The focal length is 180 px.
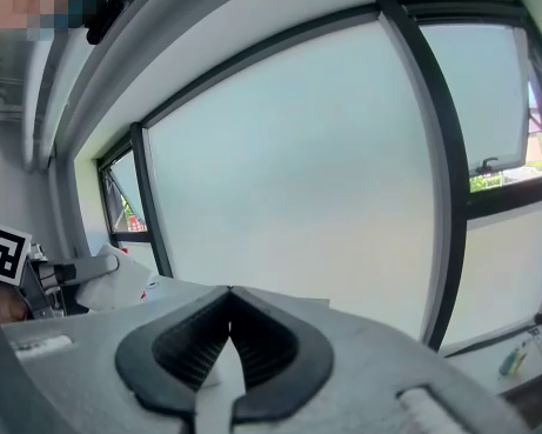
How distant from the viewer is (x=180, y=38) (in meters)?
0.429

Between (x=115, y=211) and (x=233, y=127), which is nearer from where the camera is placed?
(x=233, y=127)

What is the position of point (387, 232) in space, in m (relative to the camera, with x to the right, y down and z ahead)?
(0.496, 0.071, 0.723)

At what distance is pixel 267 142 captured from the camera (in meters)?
0.801

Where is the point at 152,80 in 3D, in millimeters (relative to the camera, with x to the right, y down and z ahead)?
(-569, -687, 605)

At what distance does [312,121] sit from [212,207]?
0.696 metres

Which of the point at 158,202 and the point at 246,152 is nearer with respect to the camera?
the point at 246,152

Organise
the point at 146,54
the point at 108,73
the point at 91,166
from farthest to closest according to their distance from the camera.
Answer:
the point at 91,166 → the point at 108,73 → the point at 146,54

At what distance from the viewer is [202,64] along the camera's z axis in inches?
25.08

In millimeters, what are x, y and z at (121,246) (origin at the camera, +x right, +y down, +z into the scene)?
(-1561, 361, 1479)

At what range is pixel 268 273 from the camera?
3.161 ft

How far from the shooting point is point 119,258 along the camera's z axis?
0.656 ft

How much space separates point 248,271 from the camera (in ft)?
3.297

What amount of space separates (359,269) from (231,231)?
0.674 metres

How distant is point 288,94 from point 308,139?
0.232 m

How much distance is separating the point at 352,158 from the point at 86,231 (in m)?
2.198

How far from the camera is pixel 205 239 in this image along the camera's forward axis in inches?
41.93

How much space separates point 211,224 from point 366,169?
0.850 metres

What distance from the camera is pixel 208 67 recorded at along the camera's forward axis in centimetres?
68.0

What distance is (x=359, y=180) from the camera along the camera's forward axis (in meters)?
0.716

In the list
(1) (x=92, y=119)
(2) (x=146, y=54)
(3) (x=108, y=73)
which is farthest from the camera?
(1) (x=92, y=119)

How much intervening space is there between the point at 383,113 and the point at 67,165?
9.268 feet

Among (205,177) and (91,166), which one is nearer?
(205,177)
